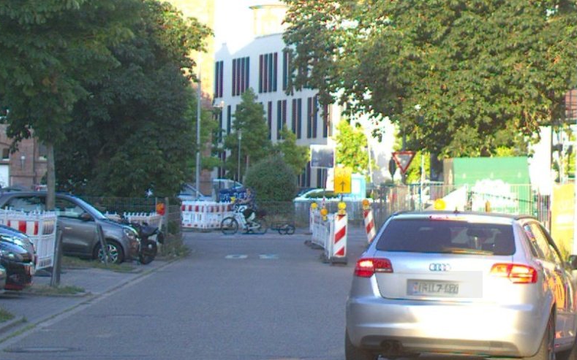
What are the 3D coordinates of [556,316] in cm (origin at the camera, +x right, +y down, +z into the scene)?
(218, 111, 2038)

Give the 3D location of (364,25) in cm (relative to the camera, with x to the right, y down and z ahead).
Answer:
(200, -406, 6605)

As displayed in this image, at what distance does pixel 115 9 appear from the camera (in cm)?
3798

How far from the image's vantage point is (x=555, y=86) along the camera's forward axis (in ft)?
207

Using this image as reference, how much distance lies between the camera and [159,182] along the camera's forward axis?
65905 millimetres

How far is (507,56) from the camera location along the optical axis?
63.1 m

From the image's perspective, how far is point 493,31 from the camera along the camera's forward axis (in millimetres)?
64249

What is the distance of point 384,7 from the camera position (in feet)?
218

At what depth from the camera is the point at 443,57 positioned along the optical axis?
6520cm

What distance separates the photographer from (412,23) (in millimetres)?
63696

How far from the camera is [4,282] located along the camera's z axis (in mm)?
30205

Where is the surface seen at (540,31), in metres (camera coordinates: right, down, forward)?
(6.35, -3.74, 63.18)
